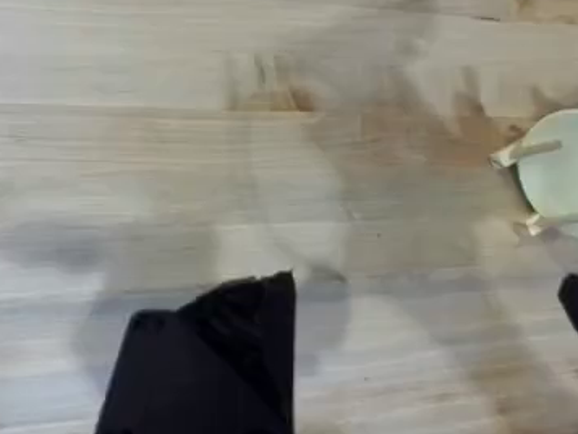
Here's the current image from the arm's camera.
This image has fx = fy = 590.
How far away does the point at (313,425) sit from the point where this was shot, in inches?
Looks like 18.7 in.
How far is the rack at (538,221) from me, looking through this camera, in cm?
About 53.3 cm from the camera.
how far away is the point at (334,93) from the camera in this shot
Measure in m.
I'd say 0.502 m.
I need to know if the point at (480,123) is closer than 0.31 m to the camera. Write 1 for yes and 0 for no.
0
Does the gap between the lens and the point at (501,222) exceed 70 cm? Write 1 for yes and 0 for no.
0
